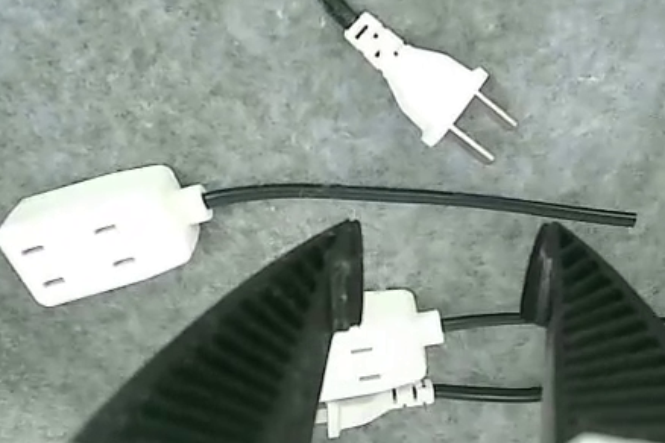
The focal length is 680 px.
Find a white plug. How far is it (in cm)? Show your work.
Location: (111, 231)
Opposite edges: (90, 179), (120, 286)
Apparent size = sqrt((120 - 90)**2 + (286 - 179)**2) = 111 px
True size ~ 3.3 cm
Depth = focal length * true size / apparent size = 680 * 3.3 / 111 = 20.2 cm
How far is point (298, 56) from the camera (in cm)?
19.2
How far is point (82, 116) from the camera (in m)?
0.199
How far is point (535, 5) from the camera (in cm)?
18.5
